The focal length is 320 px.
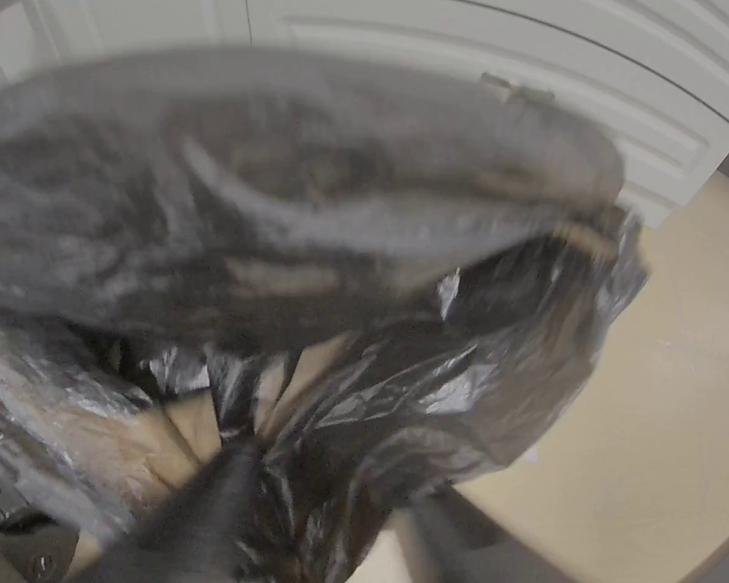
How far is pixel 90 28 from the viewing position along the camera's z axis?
0.344 meters

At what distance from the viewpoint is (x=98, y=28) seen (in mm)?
349

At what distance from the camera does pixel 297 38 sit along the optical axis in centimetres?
38.4

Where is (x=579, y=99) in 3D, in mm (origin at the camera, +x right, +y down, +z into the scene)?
(322, -268, 380)

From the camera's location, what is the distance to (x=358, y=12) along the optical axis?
34.3 centimetres

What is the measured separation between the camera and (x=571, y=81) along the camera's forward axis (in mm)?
362

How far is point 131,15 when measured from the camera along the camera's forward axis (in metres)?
0.337

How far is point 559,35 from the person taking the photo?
1.028 ft

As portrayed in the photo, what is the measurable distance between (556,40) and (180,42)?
22.68 inches

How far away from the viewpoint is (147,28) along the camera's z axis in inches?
14.24

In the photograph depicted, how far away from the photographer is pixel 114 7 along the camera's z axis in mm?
318

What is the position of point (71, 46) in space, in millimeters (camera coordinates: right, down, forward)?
(-586, -513, 371)

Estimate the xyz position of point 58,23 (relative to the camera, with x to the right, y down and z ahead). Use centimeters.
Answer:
(-59.0, -54.4, 32.0)
